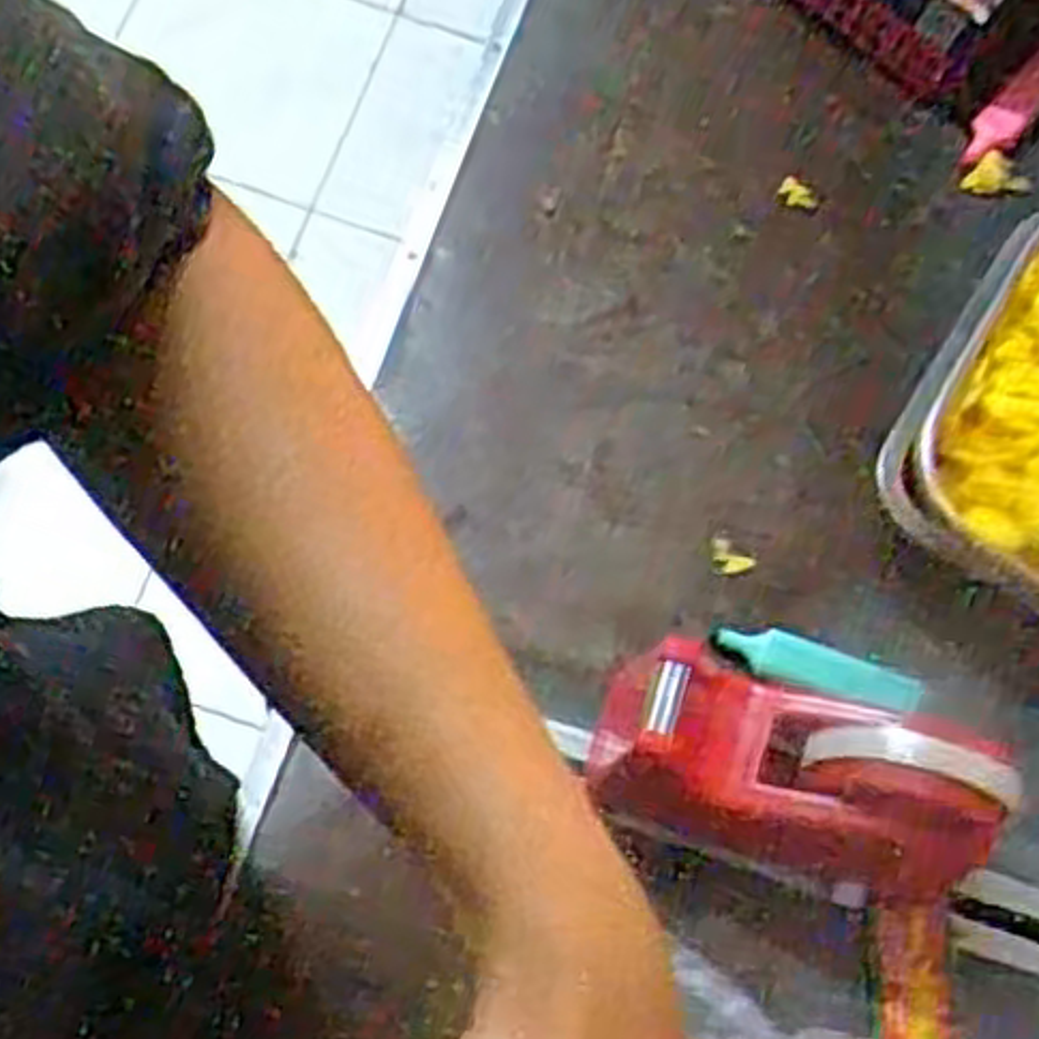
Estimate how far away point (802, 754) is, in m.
0.549
